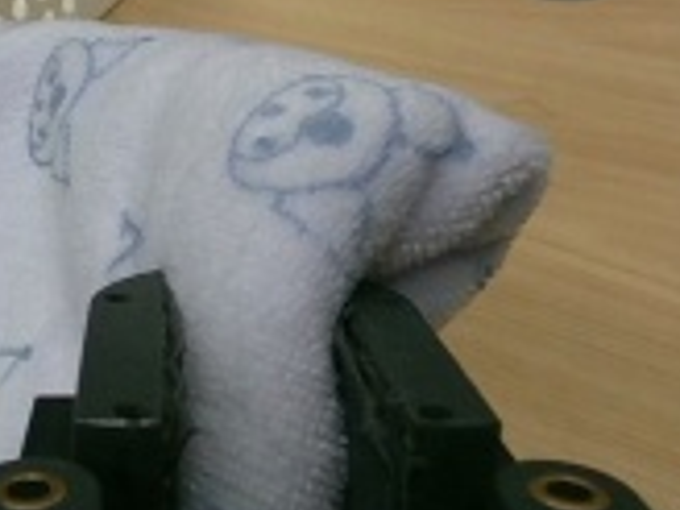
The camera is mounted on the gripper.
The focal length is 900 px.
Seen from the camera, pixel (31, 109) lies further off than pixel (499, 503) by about 70 millimetres.
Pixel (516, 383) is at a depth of 268 millimetres.
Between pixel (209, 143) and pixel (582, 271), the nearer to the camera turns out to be pixel (209, 143).
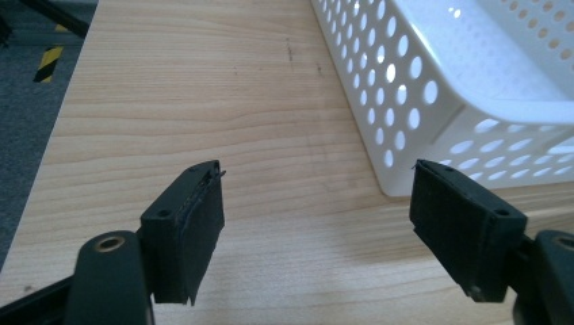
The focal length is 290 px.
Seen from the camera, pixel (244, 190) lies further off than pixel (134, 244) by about 96 millimetres.
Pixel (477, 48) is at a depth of 269 millimetres.
